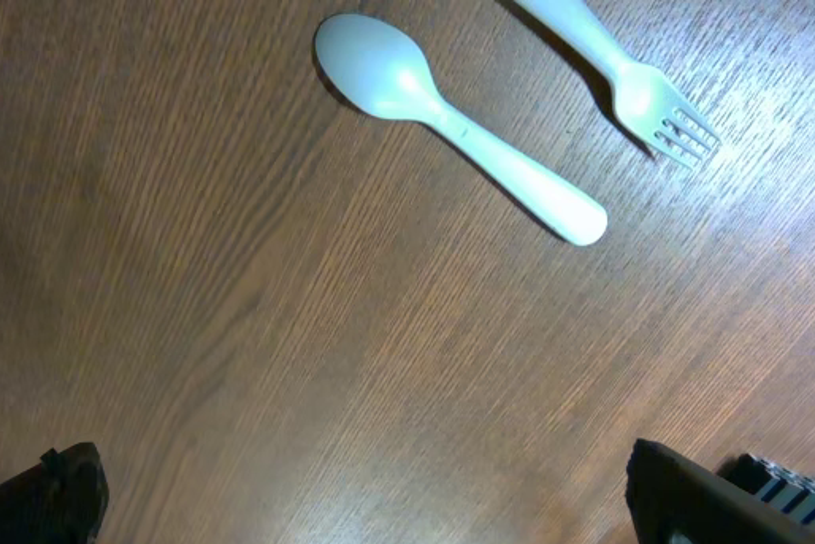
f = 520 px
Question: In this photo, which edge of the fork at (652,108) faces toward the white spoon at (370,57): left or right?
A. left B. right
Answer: A. left

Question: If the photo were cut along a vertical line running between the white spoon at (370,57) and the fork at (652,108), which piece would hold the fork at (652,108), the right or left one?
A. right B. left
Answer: A. right

